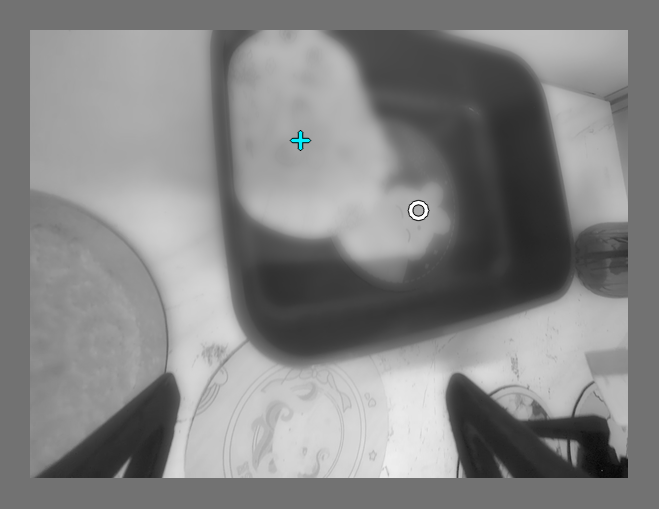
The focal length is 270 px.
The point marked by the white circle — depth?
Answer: 292 millimeters
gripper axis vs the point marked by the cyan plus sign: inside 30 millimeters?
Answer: no
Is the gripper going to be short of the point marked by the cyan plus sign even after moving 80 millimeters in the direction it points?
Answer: yes
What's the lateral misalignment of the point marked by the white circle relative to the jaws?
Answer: right by 111 millimeters
